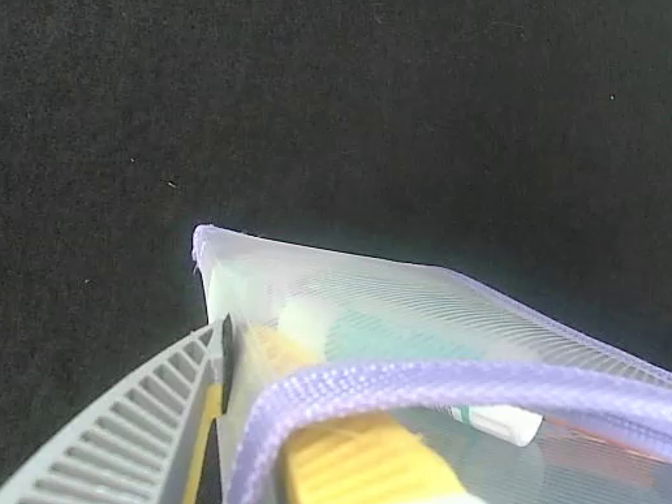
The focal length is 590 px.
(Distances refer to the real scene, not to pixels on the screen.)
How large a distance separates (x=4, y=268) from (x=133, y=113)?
0.09 m

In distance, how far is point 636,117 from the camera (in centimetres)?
33.9

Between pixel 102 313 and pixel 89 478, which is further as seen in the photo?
pixel 102 313

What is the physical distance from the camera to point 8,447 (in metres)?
0.25

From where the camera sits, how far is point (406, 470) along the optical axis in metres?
0.09

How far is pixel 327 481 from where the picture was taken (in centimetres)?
8.6

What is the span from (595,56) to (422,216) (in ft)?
0.44

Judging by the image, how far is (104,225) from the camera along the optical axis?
26.2 centimetres

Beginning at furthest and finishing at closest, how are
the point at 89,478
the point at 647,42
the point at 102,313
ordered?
the point at 647,42
the point at 102,313
the point at 89,478

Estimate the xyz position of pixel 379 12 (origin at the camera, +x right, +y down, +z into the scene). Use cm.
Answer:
(2.2, -12.1, 30.1)

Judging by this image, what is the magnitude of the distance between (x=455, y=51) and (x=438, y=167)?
61 mm

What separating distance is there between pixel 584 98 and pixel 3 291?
306mm

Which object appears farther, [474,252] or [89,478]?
[474,252]

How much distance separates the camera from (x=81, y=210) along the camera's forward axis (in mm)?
259

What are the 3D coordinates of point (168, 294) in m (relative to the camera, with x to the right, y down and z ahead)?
(-0.077, 0.020, 0.268)

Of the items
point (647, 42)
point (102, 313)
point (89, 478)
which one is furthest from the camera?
point (647, 42)

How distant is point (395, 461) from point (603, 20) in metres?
0.32

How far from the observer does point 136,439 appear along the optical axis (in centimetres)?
9.2

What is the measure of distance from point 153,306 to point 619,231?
24.8 centimetres

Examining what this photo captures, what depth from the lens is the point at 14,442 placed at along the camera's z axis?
0.25 meters

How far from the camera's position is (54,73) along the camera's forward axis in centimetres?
25.8

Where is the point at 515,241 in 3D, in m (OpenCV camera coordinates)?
(0.093, -0.005, 0.318)

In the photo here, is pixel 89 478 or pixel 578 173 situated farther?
pixel 578 173
